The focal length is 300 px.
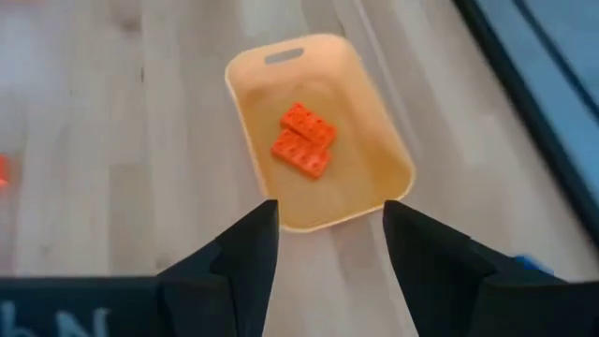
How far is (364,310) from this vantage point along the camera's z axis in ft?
1.030

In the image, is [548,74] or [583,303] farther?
[548,74]

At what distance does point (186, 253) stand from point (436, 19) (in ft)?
1.606

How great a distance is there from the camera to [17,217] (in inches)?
13.14

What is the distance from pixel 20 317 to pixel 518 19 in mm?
2145

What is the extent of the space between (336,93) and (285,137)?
95 millimetres

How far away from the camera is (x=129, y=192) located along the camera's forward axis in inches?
13.73

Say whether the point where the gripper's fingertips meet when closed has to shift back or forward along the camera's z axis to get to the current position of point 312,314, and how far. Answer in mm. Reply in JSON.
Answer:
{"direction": "forward", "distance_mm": 201}

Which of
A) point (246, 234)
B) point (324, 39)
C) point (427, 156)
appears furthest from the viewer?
point (427, 156)

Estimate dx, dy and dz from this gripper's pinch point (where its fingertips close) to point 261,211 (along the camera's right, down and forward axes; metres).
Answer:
(-0.022, -0.005, -0.013)

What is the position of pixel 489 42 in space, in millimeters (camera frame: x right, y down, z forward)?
(279, -182, 437)

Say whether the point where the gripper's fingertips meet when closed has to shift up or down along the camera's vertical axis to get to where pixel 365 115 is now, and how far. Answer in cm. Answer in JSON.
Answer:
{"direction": "up", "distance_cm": 7.7}

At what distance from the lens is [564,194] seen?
0.368m

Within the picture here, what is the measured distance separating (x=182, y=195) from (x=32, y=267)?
167mm

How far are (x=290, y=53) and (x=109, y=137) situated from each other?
0.808 ft

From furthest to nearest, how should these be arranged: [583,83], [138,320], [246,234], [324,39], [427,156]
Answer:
[583,83], [427,156], [324,39], [246,234], [138,320]

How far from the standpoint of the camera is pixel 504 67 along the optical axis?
420mm

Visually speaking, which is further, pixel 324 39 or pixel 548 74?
pixel 548 74

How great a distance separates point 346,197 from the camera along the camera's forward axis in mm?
353

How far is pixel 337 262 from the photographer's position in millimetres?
330

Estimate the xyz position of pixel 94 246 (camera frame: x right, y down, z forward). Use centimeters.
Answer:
(-22.2, 8.7, 32.5)

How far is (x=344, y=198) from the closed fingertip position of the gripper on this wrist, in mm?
247

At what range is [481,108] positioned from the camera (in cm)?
41.1

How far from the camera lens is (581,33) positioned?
157.9cm

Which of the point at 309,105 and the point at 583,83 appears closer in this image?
the point at 309,105

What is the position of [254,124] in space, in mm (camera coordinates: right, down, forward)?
(-55, -54, 380)

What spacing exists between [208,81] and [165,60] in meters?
0.073
